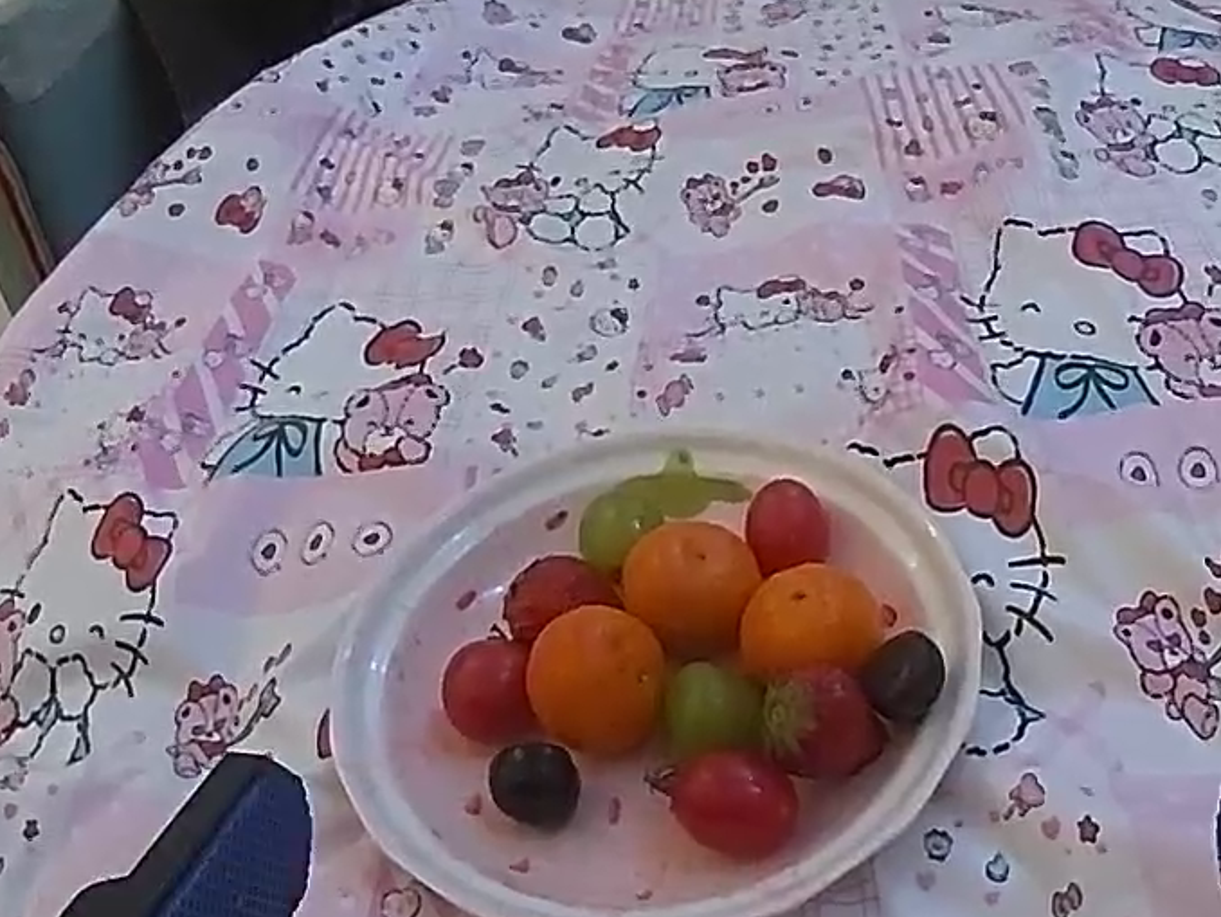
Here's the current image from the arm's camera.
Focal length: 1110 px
To reach the fruit plate at [622, 878], the strawberry at [822, 723] would have to move horizontally in the image, toward the left.
For the fruit plate at [622, 878] versus the strawberry at [822, 723] in the camera frame, the vertical direction is down.
